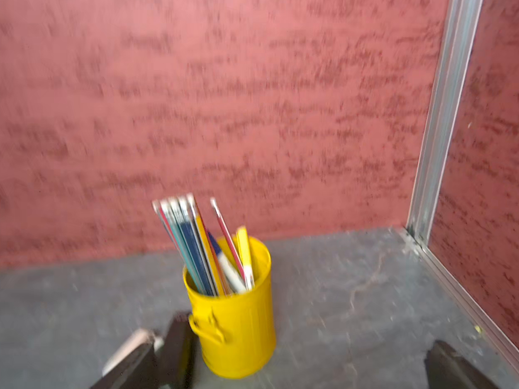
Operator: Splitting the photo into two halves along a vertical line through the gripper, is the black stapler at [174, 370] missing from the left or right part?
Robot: right
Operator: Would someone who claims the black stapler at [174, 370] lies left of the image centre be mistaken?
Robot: no
